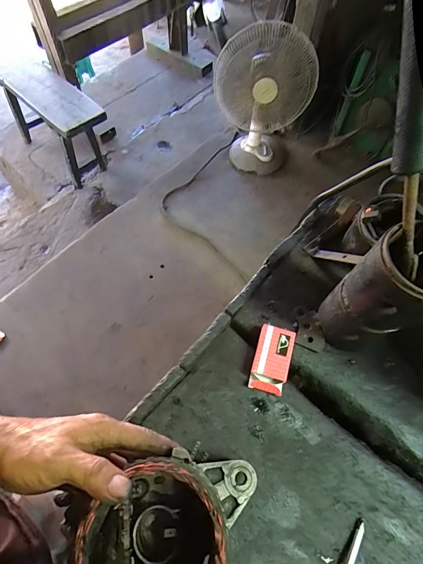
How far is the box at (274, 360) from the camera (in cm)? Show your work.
Edge pixels: (280, 327), (264, 391)
Actual size ≈ 8.1 cm
Size in pixels = √((280 − 264)² + (391 − 327)²) = 66 px
Focal length ≈ 330 px
Depth = focal length × actual size / size in pixels = 330 × 8.1 / 66 = 40.5 cm
